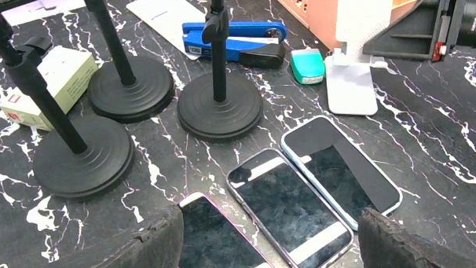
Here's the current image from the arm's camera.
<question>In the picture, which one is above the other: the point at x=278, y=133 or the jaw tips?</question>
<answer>The point at x=278, y=133.</answer>
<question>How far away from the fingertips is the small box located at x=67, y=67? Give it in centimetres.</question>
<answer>41.2 centimetres.</answer>
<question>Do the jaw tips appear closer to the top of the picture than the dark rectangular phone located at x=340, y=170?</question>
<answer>No.</answer>
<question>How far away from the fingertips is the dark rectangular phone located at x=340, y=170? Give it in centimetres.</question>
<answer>26.5 centimetres.</answer>
